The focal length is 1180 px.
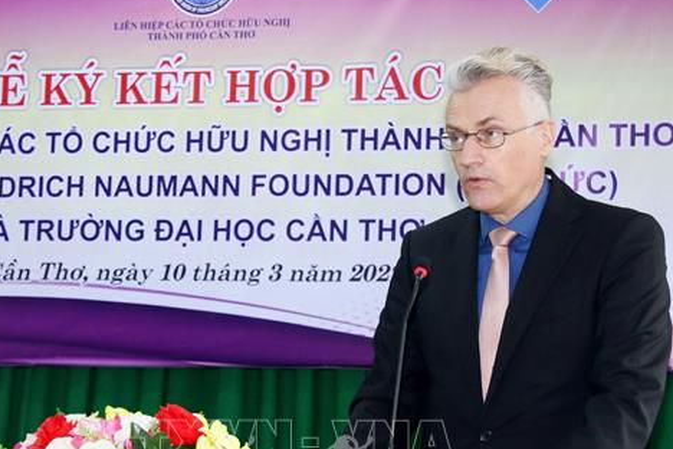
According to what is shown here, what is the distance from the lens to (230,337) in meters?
3.91

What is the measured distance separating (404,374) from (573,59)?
173 cm

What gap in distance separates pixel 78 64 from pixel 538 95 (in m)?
2.19

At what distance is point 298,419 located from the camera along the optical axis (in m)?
4.05

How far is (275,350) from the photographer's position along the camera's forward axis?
12.7 ft

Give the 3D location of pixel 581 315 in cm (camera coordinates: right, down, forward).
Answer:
(48, 18, 233)

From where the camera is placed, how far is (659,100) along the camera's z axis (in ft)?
12.6

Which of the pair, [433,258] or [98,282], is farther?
[98,282]

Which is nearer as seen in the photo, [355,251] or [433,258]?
[433,258]

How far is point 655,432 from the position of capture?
12.7ft

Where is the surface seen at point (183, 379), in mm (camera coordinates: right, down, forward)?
(-542, 548, 4151)

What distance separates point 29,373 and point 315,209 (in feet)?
4.07

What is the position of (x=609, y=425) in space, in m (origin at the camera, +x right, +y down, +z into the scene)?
(0.48, 0.36, 2.11)

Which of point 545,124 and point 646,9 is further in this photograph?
point 646,9

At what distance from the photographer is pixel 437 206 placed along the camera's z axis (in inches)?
154

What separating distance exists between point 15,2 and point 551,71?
6.32 ft

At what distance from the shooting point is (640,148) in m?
3.81

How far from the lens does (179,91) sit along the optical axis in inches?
162

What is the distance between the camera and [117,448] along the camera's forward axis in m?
1.71

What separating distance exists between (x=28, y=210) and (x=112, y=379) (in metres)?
0.67

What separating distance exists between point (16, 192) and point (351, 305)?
1.26 meters
